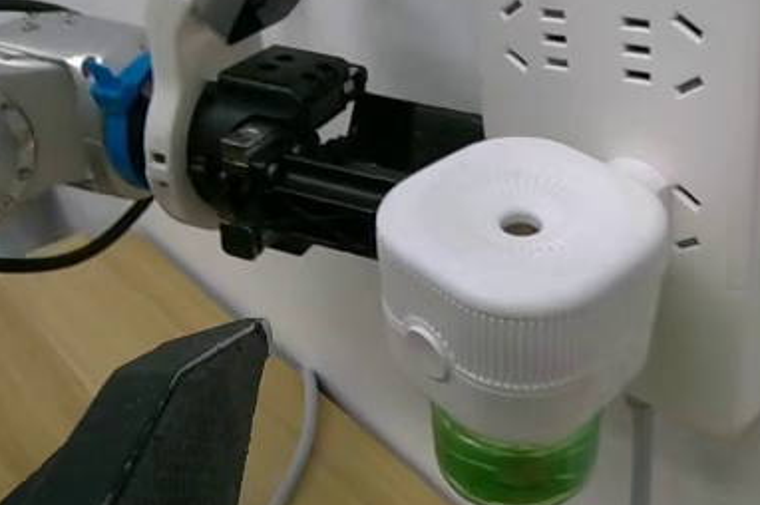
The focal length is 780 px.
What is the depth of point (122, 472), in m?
0.065
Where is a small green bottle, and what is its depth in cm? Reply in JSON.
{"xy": [500, 476], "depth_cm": 18.0}
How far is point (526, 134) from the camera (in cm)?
20.0
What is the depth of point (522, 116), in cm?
19.9
